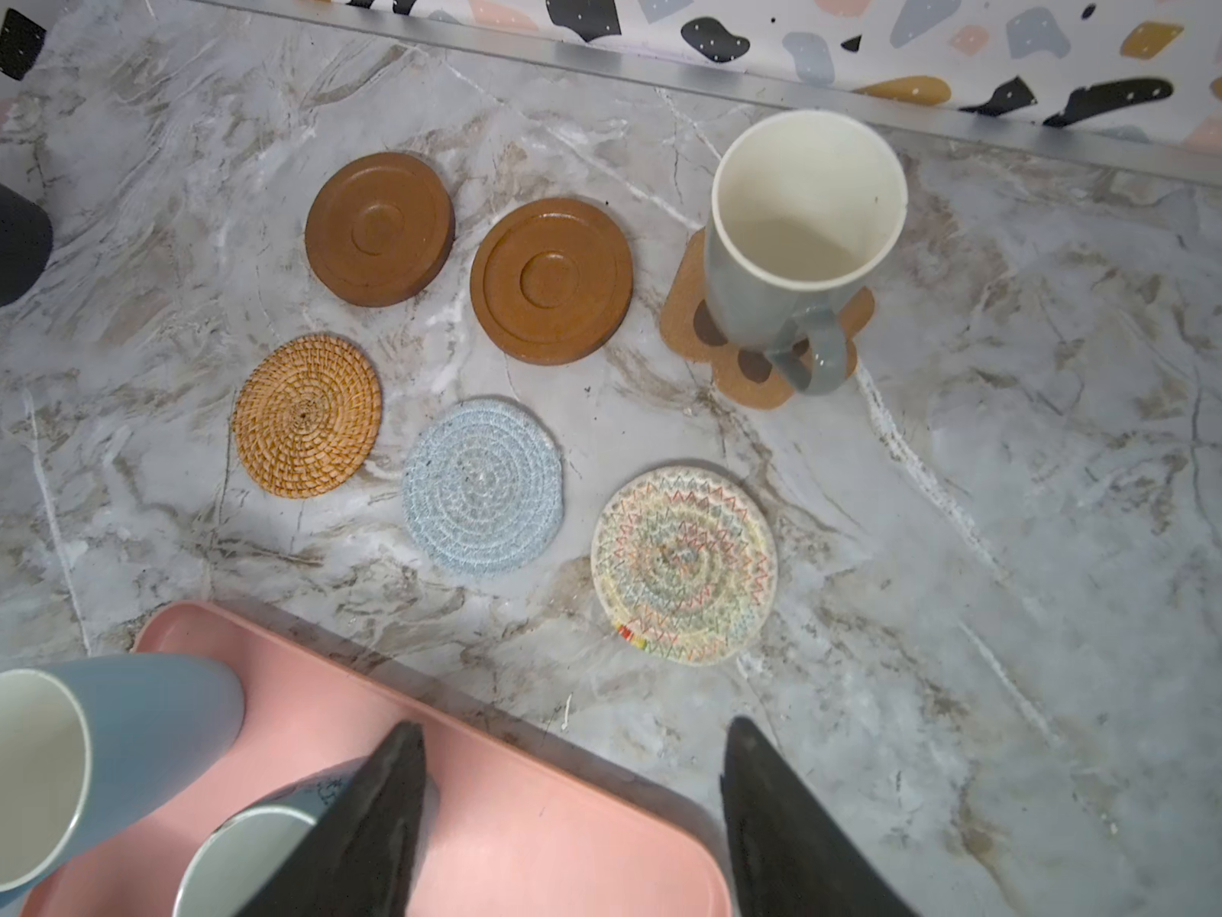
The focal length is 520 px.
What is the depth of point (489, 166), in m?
0.376
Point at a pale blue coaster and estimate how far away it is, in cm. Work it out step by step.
Position in the image: (480, 472)
Opposite edges: (482, 398), (482, 574)
Span in the image = 574 - 398 = 176 px
Actual span: about 10.4 cm
Depth = focal length * actual span / span in the image = 520 * 10.4 / 176 = 30.7 cm
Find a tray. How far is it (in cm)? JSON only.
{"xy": [536, 845], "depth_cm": 28.4}
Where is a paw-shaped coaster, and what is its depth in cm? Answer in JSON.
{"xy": [745, 377], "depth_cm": 31.4}
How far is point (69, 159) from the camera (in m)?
0.433
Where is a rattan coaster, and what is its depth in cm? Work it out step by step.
Position in the image: (307, 412)
Opposite edges: (250, 474), (366, 359)
Span in the image = sqrt((366 - 250)^2 + (474 - 359)^2) = 163 px
Actual span: about 10.7 cm
Depth = focal length * actual span / span in the image = 520 * 10.7 / 163 = 34.1 cm
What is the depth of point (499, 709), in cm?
30.3
